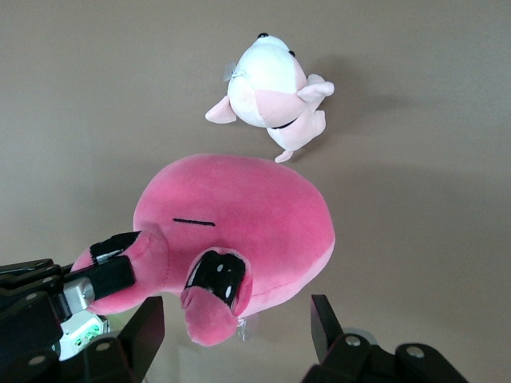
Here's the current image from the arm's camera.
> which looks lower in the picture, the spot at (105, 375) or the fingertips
the spot at (105, 375)
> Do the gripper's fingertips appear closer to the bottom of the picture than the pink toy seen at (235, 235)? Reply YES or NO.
YES
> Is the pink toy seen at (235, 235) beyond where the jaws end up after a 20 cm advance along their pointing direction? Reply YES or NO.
NO
